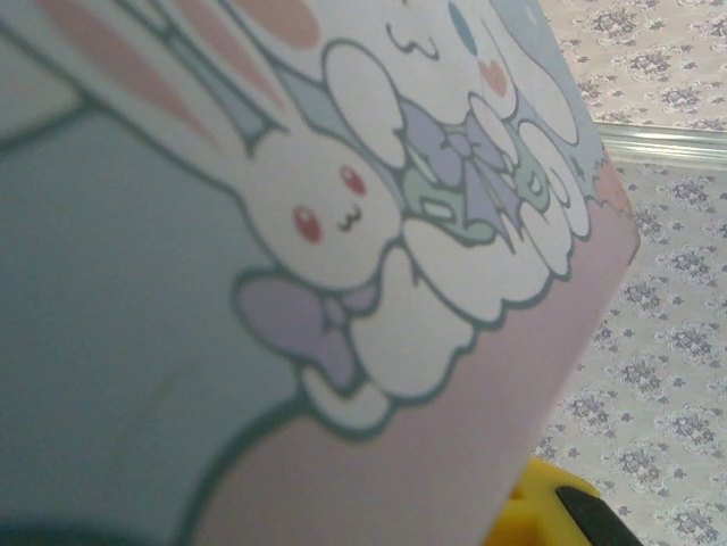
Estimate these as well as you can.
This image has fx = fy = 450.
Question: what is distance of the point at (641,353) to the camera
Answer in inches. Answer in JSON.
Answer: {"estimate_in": 24.4}

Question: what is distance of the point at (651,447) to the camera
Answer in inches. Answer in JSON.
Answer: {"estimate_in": 22.9}

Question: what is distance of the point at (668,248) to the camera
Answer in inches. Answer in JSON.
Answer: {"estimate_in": 25.9}

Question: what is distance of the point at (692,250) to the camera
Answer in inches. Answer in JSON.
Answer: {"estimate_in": 25.7}

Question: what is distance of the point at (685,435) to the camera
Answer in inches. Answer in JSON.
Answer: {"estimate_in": 22.9}

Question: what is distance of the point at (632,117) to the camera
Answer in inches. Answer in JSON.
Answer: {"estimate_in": 26.4}

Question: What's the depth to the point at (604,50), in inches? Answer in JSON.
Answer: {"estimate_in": 22.4}

